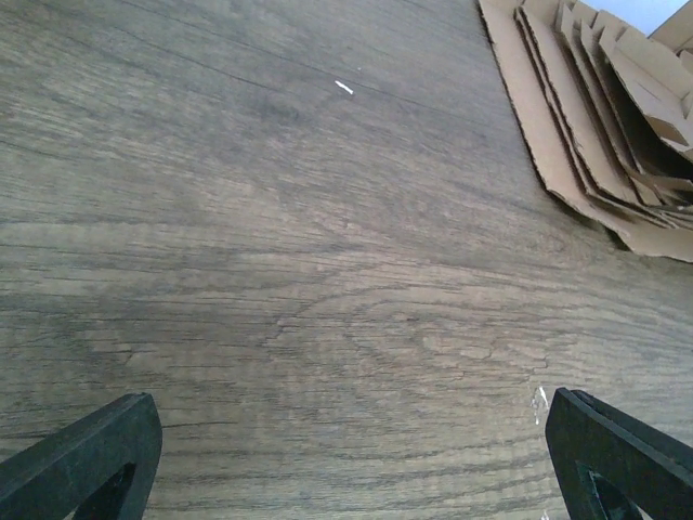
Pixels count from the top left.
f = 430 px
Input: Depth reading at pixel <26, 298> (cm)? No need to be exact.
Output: The camera is 15 cm from pixel <26, 298>.
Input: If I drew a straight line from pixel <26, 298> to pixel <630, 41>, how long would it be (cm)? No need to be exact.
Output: Roughly 68 cm in a straight line.
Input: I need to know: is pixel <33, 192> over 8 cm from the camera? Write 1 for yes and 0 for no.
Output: 1
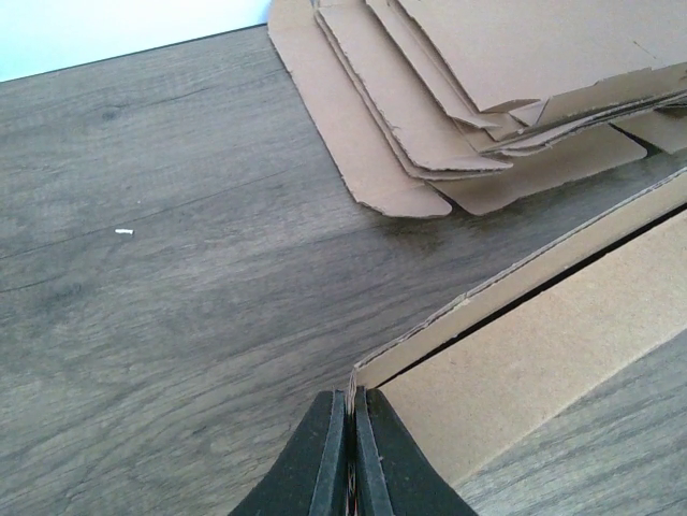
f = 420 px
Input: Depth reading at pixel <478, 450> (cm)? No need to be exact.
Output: The camera is 10 cm from pixel <478, 450>.
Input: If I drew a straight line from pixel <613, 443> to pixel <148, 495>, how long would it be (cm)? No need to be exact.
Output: Roughly 26 cm in a straight line.
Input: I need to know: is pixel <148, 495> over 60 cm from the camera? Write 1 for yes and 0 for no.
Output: 0
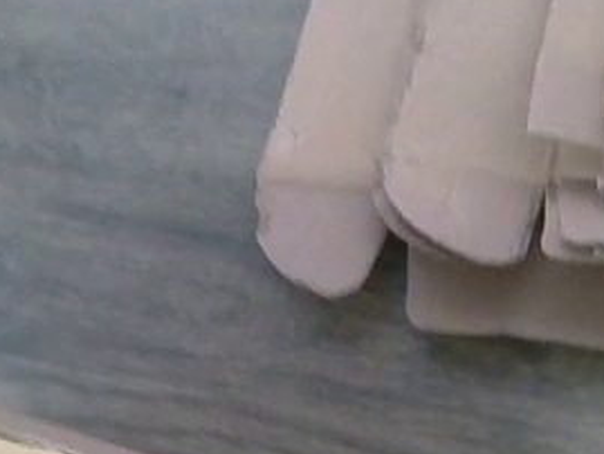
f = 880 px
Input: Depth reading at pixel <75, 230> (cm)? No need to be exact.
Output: The camera is 37 cm from pixel <75, 230>.
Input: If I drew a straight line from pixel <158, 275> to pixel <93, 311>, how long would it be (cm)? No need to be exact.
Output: Roughly 3 cm in a straight line.
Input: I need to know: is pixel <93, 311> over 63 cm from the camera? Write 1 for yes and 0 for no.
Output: 0
